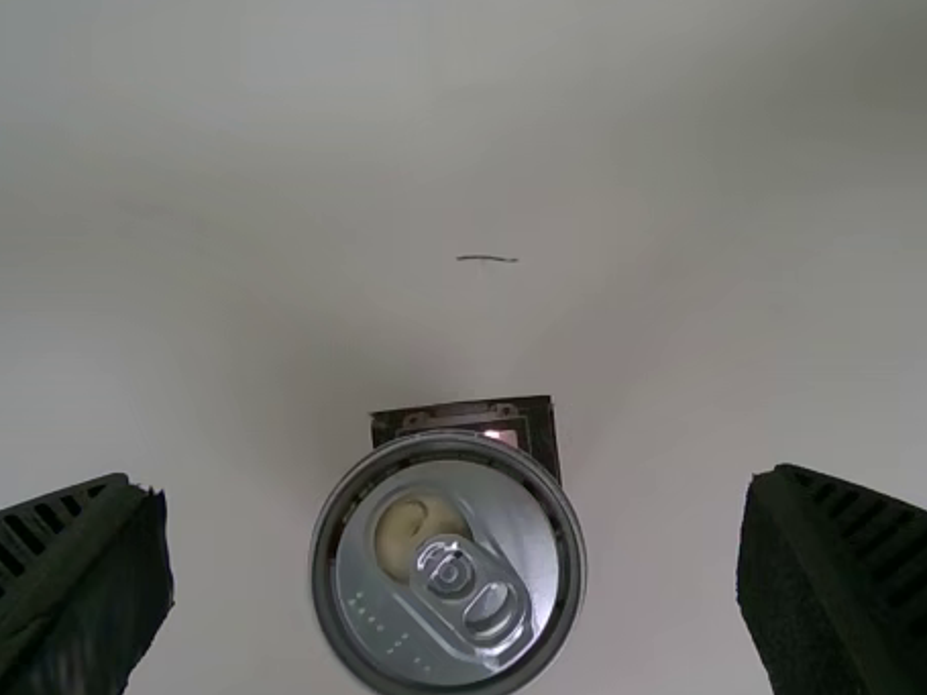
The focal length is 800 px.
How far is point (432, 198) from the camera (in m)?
0.314
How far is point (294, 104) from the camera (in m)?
0.313
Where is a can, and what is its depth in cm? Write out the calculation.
Location: (447, 563)
Opposite edges: (310, 569), (585, 569)
Size in the image = 585 - 310 = 275 px
Real size ~ 5.5 cm
Depth = focal length * real size / size in the image = 800 * 5.5 / 275 = 16.0 cm
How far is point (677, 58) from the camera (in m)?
0.322
